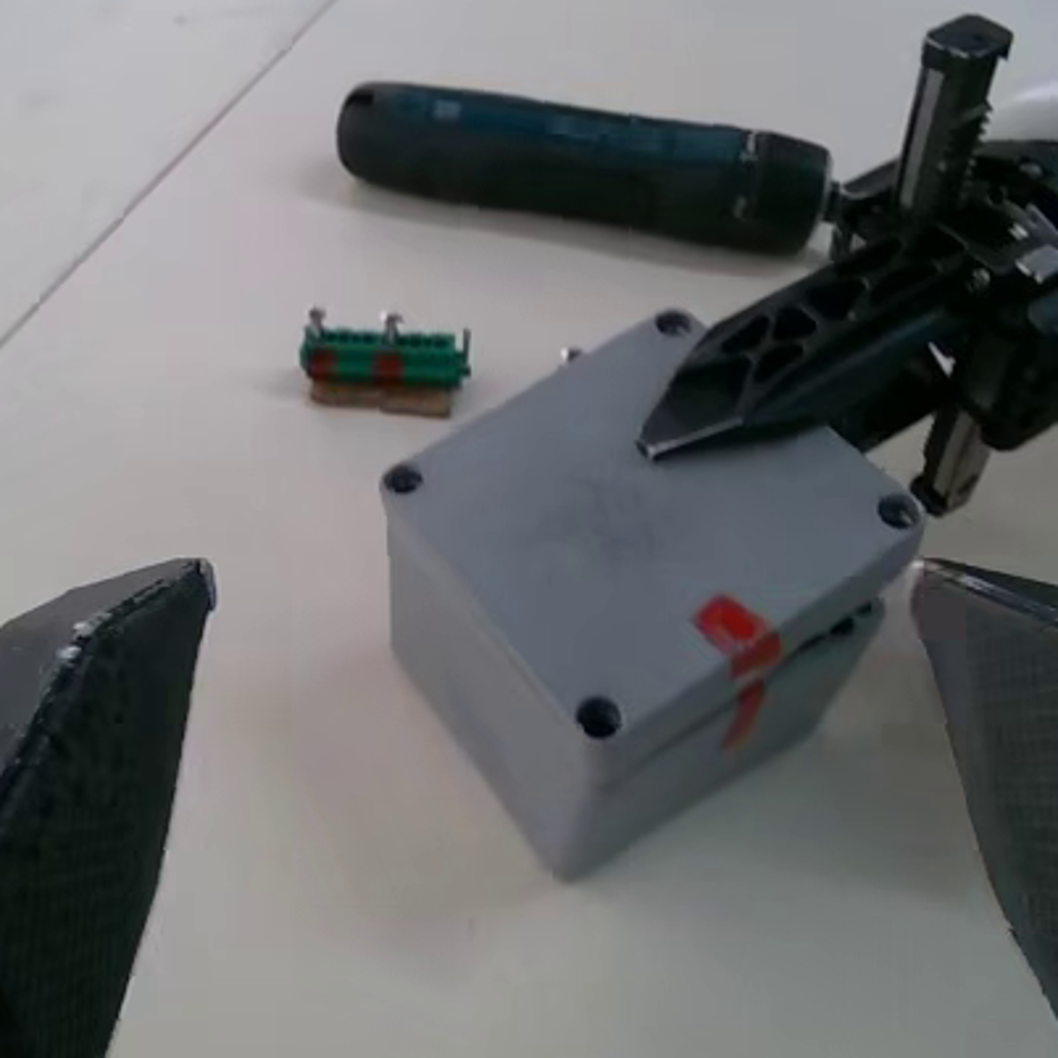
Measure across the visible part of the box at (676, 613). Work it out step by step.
Real size ≈ 9.4 cm
Edge pixels: (531, 384), (768, 757)
Size in pixels = sqrt((768 - 531)^2 + (757 - 384)^2) = 442 px
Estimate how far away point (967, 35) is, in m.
0.171
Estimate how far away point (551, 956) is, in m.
0.201
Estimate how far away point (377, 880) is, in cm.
20.9
